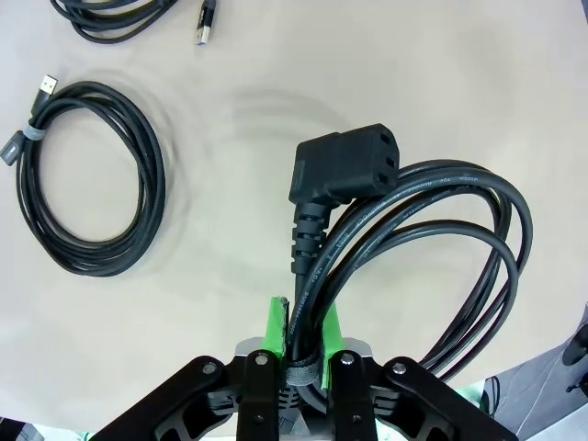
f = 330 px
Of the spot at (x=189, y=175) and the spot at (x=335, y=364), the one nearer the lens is the spot at (x=335, y=364).
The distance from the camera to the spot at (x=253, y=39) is 20 cm.
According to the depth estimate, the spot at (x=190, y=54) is 20 cm from the camera.
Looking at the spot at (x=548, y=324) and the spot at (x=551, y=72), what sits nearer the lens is the spot at (x=551, y=72).
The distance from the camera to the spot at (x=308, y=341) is 12 cm.
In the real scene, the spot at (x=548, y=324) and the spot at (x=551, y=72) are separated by 28 cm, point to point.
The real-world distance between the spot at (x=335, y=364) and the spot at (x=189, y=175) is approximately 18 cm.
